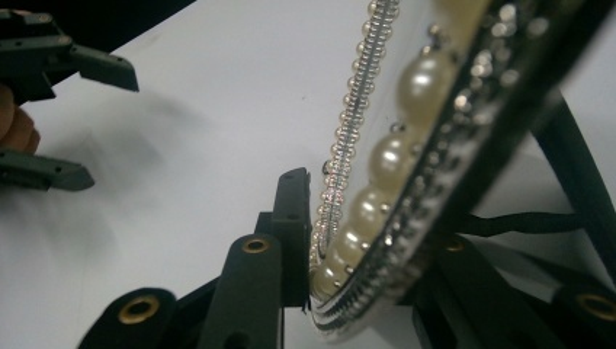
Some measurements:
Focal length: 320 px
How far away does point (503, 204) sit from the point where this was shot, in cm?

14.3 centimetres, roughly.

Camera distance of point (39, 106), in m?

Its depth is about 0.346 metres.

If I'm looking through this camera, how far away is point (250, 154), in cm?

Roughly 21.1 centimetres.

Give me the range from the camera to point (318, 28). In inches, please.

The depth is 11.6 inches.

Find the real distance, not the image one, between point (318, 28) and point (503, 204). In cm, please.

22.9 centimetres

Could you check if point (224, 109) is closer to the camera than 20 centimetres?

No.

